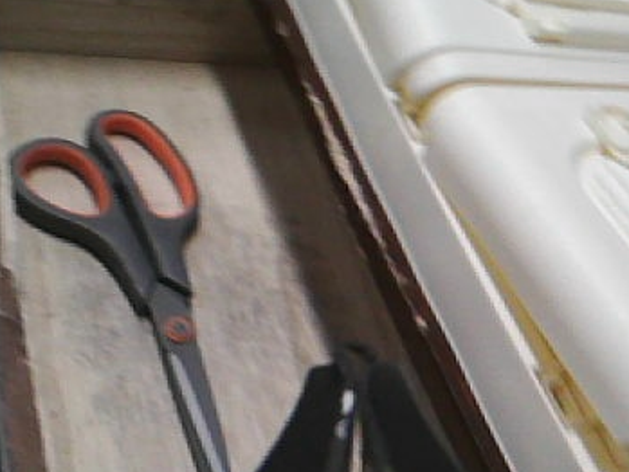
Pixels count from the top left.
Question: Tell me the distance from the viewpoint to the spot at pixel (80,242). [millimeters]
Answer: 365 mm

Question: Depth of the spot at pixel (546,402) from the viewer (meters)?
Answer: 0.260 m

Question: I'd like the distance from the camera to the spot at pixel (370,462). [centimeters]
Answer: 9.7 cm

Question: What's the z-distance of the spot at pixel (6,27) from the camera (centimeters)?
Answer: 40.4 cm

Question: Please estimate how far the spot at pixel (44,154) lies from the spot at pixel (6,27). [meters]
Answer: 0.068 m

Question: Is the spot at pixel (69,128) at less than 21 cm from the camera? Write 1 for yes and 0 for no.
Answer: 0

